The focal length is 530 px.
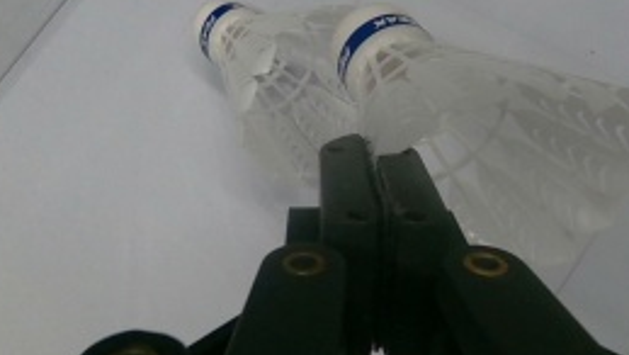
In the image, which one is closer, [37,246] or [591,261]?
[591,261]

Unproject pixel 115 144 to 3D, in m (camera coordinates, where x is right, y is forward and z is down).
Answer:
(-0.084, 0.225, -0.014)

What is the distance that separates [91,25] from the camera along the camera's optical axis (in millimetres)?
247

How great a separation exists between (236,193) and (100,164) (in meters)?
0.064

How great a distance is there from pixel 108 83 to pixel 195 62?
1.67 inches

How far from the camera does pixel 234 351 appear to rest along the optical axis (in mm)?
58

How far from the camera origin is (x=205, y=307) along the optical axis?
0.196 meters

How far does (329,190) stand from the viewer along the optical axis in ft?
0.296

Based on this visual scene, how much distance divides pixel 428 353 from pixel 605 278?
0.367 feet

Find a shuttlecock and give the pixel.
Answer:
[452, 108]

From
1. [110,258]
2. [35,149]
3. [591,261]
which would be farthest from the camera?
[35,149]

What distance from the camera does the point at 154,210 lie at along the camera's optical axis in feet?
0.694

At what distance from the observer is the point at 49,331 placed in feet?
0.686

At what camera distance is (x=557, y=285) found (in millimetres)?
168

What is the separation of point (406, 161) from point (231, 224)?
111 millimetres

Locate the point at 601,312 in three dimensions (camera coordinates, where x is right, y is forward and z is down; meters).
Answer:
(0.089, 0.162, 0.042)

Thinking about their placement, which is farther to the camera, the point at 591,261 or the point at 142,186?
the point at 142,186

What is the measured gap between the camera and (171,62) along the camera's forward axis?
229 mm
